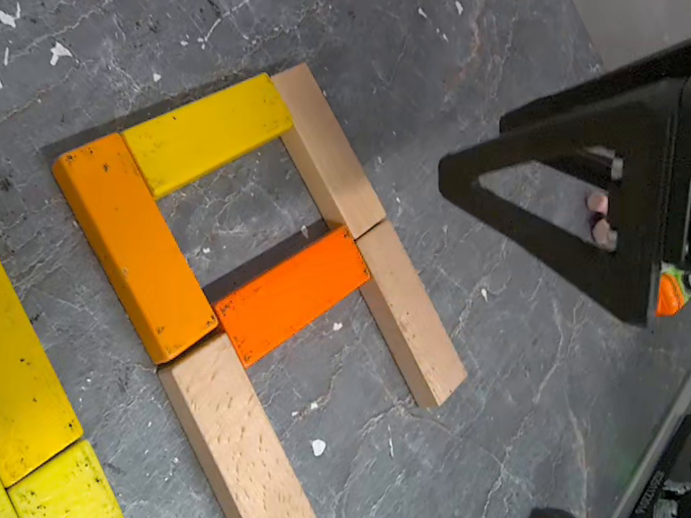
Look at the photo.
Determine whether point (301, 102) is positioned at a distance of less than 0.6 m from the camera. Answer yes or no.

Yes

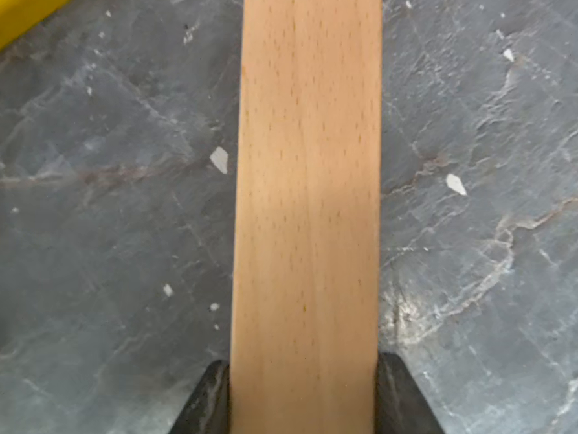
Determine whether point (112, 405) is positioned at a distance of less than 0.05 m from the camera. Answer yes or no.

No

